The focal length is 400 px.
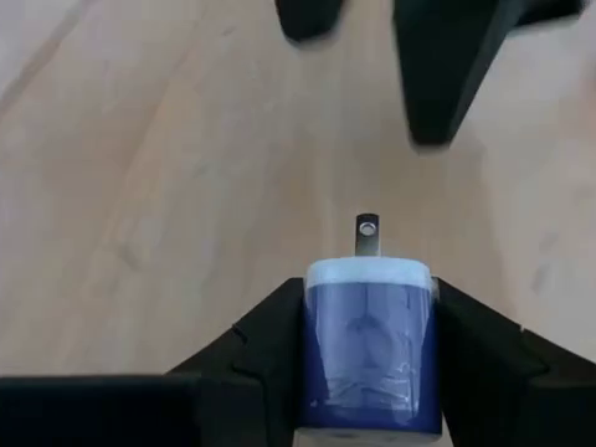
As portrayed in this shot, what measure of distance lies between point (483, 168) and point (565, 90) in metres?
0.109

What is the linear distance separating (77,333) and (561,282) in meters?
0.165

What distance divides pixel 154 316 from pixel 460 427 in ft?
0.275

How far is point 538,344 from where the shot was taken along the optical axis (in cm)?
6.6

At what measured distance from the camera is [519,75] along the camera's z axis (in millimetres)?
231

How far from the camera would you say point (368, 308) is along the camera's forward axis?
7.7 centimetres

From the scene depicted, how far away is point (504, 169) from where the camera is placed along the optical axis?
0.590 feet

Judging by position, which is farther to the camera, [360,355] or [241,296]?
[241,296]

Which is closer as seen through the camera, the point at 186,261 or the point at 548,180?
the point at 186,261

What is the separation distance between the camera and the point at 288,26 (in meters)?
0.080

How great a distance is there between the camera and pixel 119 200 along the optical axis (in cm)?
13.6

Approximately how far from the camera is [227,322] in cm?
11.9

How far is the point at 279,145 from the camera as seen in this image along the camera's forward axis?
163 millimetres

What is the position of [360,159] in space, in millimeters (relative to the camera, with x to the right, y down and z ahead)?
(26, -27, 167)

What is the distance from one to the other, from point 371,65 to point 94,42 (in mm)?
130

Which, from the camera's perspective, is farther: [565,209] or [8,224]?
[565,209]

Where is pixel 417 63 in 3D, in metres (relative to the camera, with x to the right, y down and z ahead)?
(0.038, -0.050, 0.125)
